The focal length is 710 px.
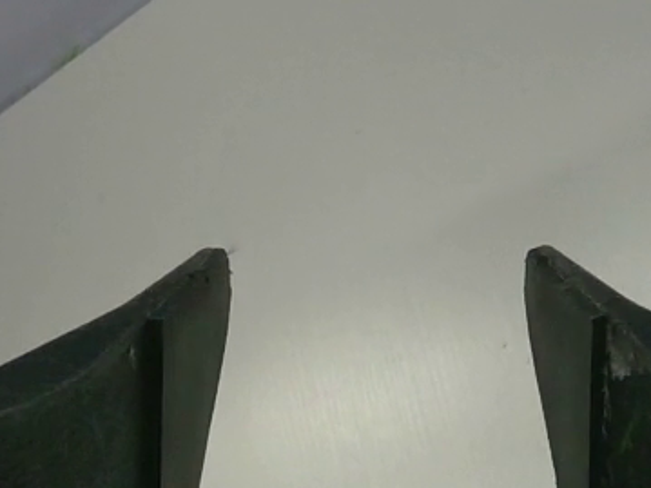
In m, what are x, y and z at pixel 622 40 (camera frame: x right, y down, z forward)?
(0.154, -0.105, 0.350)

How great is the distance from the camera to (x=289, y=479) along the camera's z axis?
1.263ft

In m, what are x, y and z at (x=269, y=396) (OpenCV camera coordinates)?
(-0.031, 0.085, 0.410)

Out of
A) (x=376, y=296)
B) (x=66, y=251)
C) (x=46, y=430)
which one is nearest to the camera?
(x=46, y=430)

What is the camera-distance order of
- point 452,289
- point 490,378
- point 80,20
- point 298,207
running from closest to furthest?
point 490,378 < point 452,289 < point 298,207 < point 80,20

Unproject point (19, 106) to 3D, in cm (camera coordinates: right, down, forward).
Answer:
(-29.4, -13.3, 69.7)

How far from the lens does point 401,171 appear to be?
406 mm

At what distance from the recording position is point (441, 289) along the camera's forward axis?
0.368 metres

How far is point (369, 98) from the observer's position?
439mm

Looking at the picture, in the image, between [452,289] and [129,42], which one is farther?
[129,42]

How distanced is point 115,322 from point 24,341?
1.635 feet

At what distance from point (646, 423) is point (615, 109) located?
0.295 m

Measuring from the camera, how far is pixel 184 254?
1.607ft

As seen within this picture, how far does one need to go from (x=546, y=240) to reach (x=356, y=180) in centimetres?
12.6

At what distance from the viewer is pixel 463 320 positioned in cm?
35.5

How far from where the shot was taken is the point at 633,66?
342 millimetres

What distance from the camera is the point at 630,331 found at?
94 millimetres

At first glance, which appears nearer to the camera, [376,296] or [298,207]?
[376,296]

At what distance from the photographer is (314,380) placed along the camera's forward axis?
0.396 m

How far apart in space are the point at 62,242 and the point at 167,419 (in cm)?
50.2

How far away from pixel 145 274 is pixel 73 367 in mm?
427

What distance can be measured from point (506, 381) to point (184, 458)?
0.241 m
